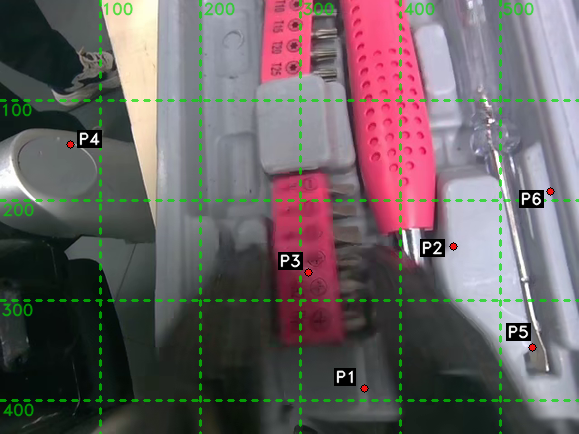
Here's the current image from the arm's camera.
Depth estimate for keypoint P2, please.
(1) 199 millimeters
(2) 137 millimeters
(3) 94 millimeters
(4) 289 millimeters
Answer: (3) 94 millimeters
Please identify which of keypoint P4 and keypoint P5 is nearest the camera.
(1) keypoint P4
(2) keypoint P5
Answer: (2) keypoint P5
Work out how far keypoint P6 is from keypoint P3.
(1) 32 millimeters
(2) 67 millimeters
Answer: (2) 67 millimeters
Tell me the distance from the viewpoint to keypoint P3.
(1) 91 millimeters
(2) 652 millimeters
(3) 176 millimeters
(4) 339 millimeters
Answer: (1) 91 millimeters
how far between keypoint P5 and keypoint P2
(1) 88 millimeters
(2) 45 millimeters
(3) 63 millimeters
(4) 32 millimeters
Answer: (4) 32 millimeters
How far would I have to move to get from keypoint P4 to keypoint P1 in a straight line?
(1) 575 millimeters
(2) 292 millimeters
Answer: (2) 292 millimeters
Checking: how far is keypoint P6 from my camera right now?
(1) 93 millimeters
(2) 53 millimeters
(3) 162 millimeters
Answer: (1) 93 millimeters
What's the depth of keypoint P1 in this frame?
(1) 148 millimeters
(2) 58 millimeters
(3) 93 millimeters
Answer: (3) 93 millimeters
